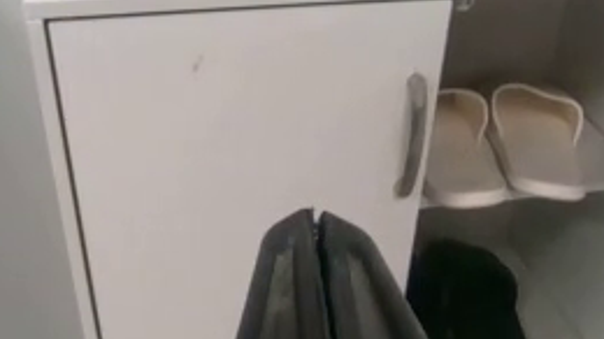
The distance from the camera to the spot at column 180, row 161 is 48.6 cm.
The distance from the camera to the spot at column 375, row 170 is 52.4 cm.
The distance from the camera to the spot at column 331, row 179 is 52.0 cm.
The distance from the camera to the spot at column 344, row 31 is 46.8 cm.
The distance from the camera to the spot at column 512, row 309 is 78.0 cm.
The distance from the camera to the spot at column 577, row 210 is 77.2 cm.
